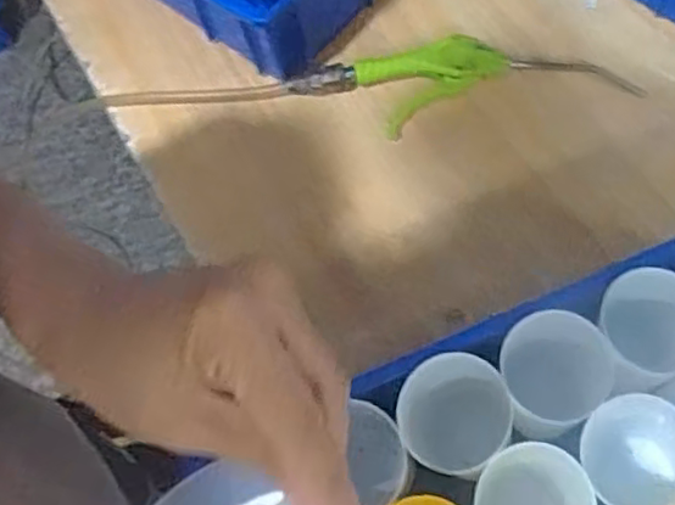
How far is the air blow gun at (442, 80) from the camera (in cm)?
61.8
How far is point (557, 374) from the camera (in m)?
0.44
